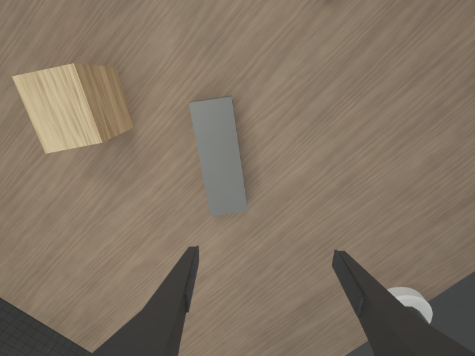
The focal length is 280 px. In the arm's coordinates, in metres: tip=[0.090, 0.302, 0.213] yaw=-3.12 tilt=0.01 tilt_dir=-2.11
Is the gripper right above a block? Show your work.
Block: pixel (219, 154)
Where the gripper would land: (248, 150)
Error right in the image ~ -0.034 m
Error up in the image ~ 0.001 m
Image right, in the arm's axes = (cos(yaw), sin(yaw)) = (cos(-3.12), sin(-3.12)) = (-1.000, -0.022)
Image up, in the arm's axes = (-sin(yaw), cos(yaw)) = (0.022, -1.000)
Move = error right * image right + error up * image up = -0.034 * (-1.000, -0.022) + 0.001 * (0.022, -1.000) = (0.034, 0.000) m
Goal = tip + move = (0.090, 0.302) + (0.034, 0.000) = (0.124, 0.302) m
Distance to move = sqrt(0.034**2 + 0.000**2) = 0.034 m
Lined up (within 0.02 m)? 0.034 >= 0.02, so no
